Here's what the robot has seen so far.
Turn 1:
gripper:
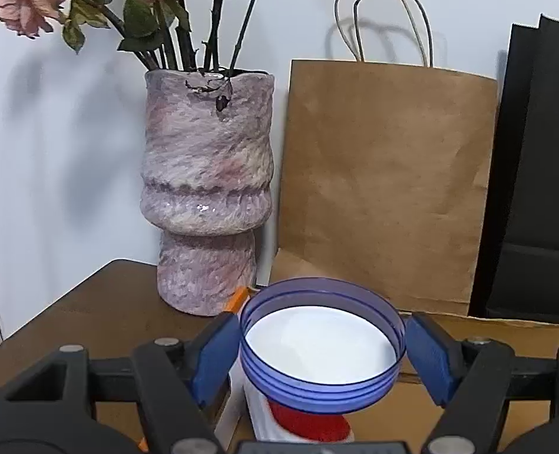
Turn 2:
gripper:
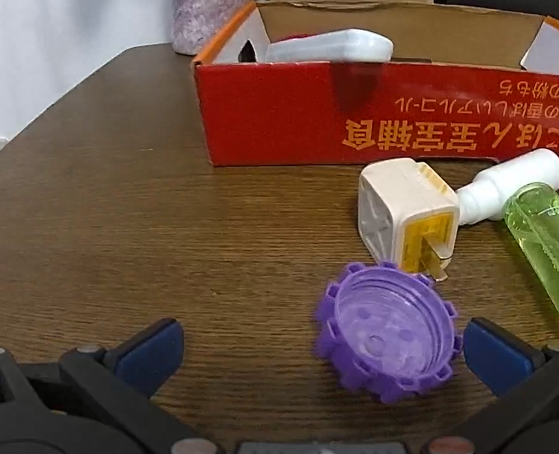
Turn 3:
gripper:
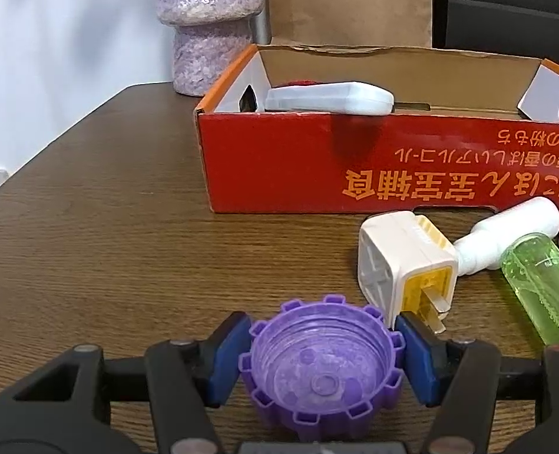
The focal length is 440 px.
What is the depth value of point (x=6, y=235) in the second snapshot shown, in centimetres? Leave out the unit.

24.1

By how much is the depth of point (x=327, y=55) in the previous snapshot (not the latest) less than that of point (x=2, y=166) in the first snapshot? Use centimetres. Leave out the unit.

37.1

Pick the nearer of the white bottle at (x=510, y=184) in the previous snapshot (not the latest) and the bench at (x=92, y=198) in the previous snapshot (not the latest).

white bottle

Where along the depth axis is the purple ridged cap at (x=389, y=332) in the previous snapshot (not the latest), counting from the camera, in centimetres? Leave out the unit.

14.4

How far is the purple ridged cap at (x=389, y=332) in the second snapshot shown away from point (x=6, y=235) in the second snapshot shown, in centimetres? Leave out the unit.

23.5

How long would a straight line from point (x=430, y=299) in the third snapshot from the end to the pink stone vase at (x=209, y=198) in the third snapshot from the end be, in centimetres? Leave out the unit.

22.4

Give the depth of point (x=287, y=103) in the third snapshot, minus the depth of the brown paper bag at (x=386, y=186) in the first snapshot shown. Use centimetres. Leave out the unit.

-6.4

